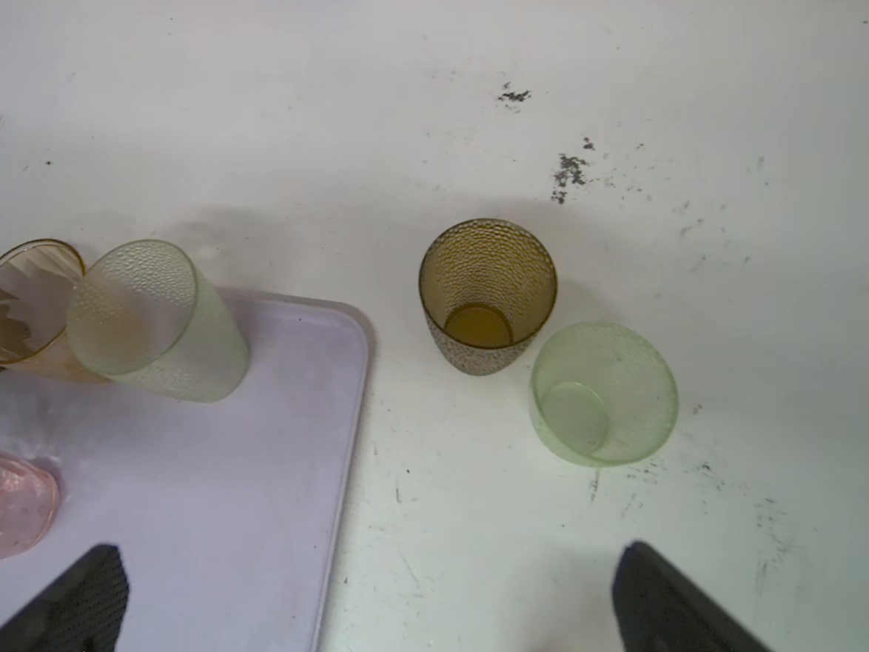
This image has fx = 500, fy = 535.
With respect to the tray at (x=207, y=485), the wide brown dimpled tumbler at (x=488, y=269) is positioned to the right in the frame.
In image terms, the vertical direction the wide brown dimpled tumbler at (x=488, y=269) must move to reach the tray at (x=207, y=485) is down.
